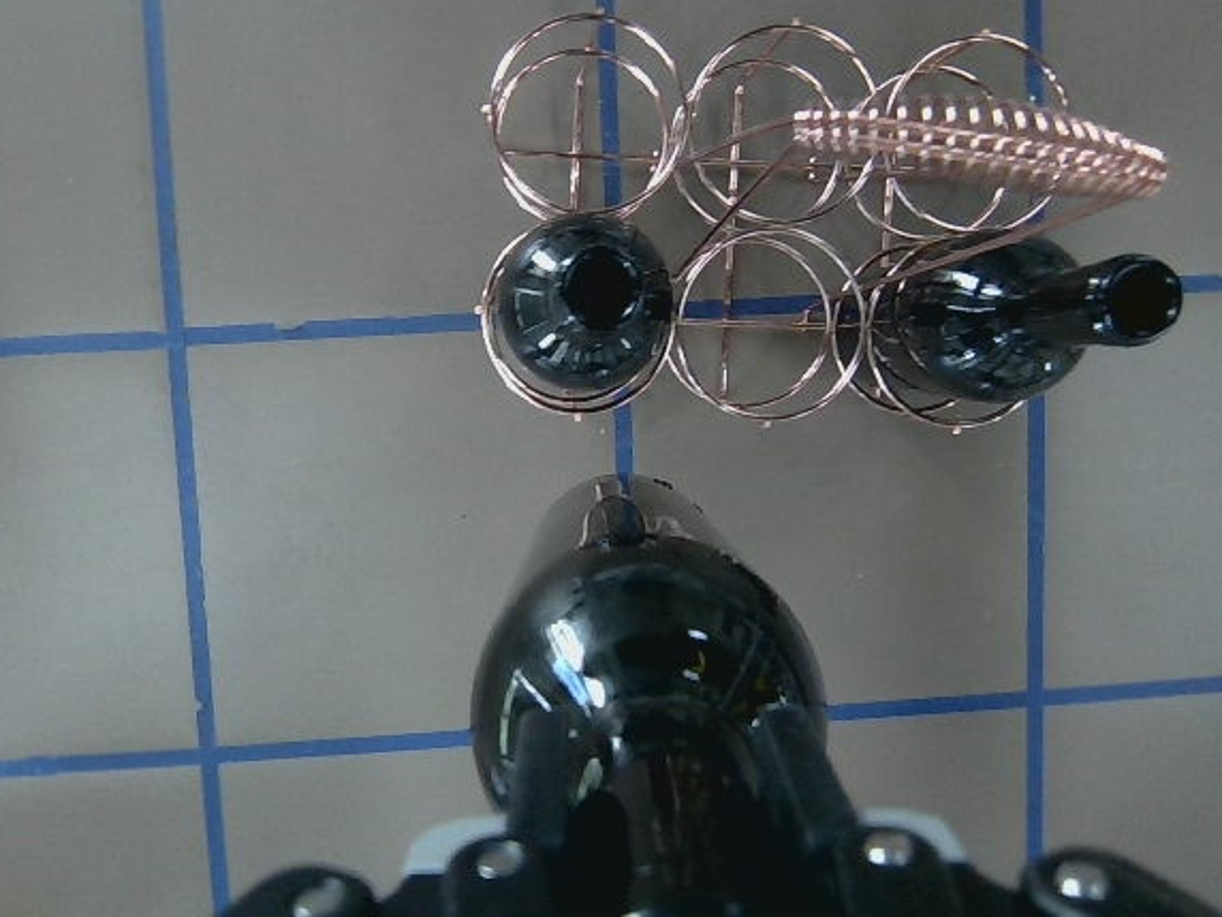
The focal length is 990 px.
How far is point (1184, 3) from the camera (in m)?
0.55
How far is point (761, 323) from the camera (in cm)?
55.0
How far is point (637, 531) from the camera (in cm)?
22.2
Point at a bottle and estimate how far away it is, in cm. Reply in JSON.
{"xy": [996, 328], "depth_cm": 37.9}
